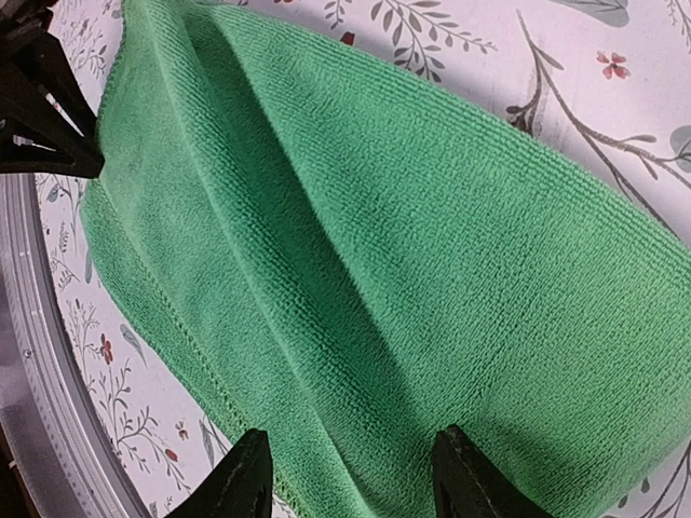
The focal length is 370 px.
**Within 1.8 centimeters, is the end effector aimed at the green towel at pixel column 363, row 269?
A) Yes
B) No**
B

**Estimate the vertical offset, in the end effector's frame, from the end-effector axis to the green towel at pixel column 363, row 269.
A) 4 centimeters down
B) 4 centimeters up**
B

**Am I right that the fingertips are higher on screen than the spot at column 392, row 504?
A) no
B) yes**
B

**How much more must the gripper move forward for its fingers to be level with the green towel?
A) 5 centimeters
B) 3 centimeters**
B

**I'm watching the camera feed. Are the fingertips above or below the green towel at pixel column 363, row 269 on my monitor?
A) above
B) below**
B

